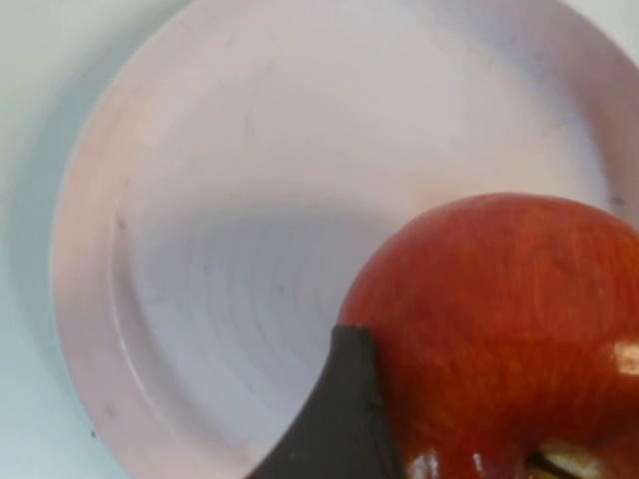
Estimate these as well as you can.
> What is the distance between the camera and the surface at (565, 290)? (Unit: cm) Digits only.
9.7
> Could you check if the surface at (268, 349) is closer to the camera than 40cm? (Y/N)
Y.
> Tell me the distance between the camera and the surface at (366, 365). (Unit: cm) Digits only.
9.4
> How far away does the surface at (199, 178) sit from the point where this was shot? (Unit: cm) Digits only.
19.1
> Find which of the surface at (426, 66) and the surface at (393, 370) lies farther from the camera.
surface at (426, 66)
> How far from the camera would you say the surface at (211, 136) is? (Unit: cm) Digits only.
18.8
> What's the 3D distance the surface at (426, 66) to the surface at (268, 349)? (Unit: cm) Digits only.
10.3
